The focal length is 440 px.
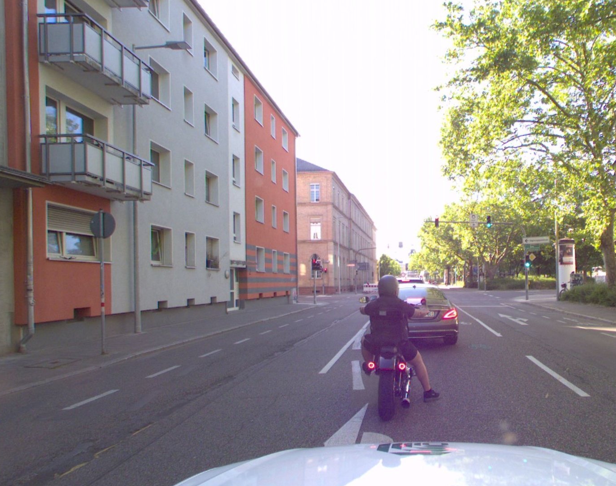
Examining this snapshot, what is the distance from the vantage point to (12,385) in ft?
27.3

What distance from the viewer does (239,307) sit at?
2355cm

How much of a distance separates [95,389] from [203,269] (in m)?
11.7

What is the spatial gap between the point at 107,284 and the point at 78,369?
14.9 feet

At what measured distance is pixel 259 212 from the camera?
26.4 meters

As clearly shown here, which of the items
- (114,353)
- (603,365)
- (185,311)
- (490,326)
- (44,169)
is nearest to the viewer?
(603,365)

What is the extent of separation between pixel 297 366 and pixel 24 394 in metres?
4.03

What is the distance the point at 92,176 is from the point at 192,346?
4.59 m

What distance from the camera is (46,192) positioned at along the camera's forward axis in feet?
39.2

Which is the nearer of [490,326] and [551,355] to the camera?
[551,355]

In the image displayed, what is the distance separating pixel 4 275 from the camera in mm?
10955

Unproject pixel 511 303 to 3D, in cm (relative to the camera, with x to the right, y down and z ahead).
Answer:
(1228, 355, 2403)

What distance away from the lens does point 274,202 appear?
2847 cm

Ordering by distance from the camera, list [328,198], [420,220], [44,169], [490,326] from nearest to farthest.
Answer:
[44,169]
[490,326]
[328,198]
[420,220]

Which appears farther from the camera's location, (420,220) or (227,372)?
(420,220)

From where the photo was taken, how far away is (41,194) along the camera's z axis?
38.7 feet

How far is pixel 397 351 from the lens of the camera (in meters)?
4.83

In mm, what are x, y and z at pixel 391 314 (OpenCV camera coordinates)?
(969, 801, 4820)

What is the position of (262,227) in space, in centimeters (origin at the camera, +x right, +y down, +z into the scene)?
(-224, -81, 2610)

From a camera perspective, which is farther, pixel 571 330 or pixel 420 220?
pixel 420 220

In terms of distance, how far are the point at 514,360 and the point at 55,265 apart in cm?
1078

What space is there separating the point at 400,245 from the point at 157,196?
126 ft

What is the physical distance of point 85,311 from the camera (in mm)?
13029
